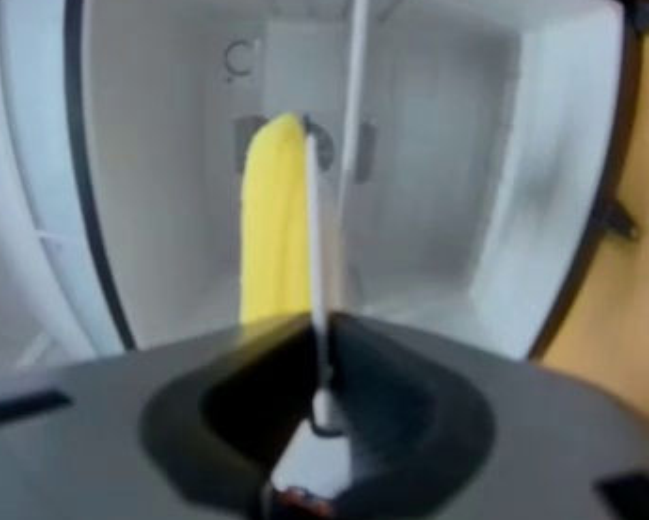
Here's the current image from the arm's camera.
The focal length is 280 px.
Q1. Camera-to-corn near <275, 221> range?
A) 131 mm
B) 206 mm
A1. A)

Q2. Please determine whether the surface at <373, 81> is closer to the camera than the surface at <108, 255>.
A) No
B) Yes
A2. A)

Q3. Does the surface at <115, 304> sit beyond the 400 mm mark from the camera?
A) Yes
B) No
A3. B)

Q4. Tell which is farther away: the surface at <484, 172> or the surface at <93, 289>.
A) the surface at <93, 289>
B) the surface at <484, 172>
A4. A)

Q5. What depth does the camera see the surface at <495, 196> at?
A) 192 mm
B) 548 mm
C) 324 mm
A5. C)

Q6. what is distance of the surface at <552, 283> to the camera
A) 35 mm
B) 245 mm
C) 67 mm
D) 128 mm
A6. B)

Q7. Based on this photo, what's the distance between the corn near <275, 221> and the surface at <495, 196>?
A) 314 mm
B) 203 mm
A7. A)

